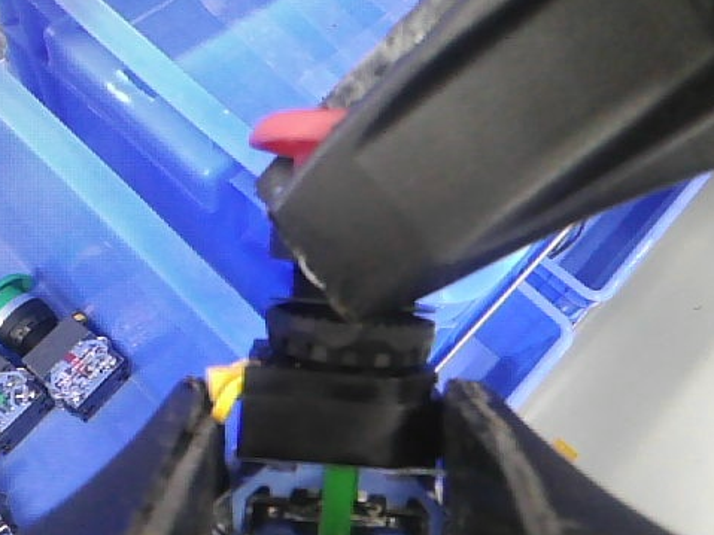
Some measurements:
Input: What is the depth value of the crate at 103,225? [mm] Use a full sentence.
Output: The crate at 103,225 appears at a camera distance of 257 mm.
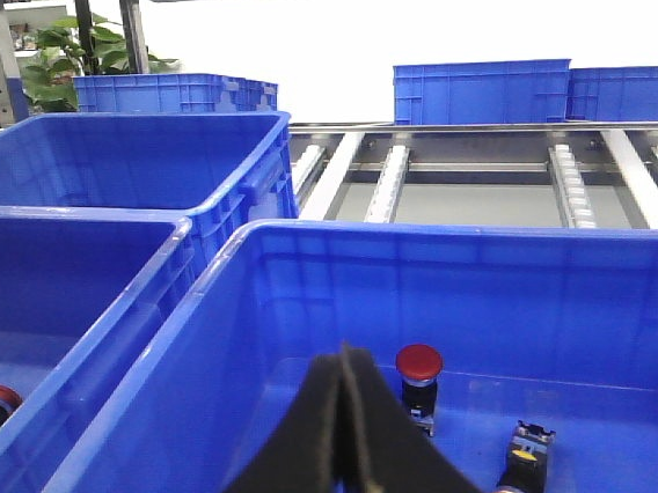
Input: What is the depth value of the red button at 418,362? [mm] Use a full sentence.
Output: The red button at 418,362 appears at a camera distance of 471 mm.
